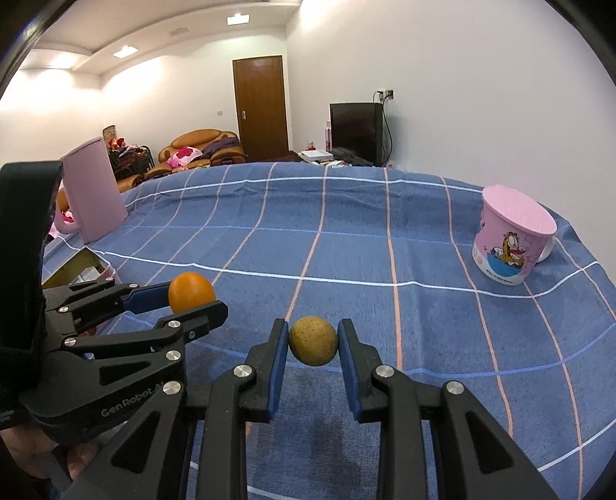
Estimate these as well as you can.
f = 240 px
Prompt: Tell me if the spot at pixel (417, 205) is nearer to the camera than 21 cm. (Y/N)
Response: N.

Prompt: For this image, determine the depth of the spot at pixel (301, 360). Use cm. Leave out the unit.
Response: 11.3

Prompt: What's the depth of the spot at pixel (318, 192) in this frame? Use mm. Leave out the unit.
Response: 321

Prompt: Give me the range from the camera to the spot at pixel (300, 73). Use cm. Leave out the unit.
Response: 260.7

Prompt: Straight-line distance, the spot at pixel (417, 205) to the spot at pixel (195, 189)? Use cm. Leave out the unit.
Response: 36.6

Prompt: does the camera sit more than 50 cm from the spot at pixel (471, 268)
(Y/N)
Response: N.

